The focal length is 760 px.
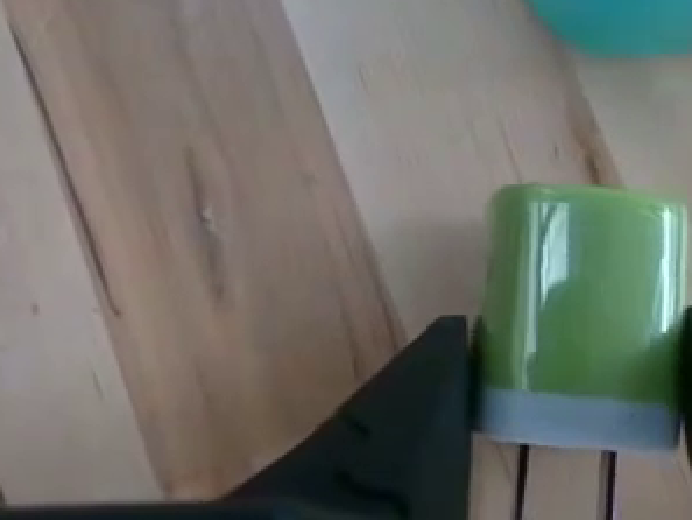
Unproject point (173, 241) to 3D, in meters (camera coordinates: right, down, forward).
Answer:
(-0.022, -0.003, 0.107)

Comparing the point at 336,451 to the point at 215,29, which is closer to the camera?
the point at 336,451

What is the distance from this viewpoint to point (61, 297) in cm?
10.9

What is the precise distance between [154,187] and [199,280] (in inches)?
0.54

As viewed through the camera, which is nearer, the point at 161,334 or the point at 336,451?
the point at 336,451

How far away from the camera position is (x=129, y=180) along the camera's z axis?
10.8 centimetres

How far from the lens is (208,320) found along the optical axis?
0.349ft

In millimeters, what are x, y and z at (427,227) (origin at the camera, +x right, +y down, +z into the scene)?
(11, -4, 103)

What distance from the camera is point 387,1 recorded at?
0.10 meters

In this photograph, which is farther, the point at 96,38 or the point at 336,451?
the point at 96,38

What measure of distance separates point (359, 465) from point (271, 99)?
2.25 inches

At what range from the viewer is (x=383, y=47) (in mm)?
105

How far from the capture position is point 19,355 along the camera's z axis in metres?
0.11

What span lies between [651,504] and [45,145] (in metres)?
0.10

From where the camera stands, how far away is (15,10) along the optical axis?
11.0cm

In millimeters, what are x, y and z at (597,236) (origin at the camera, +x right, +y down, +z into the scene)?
(33, -3, 95)

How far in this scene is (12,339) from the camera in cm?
10.9

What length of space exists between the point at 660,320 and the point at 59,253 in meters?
0.08

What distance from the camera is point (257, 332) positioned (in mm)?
106

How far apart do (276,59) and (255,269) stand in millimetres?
29

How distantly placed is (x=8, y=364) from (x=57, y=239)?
0.02 metres
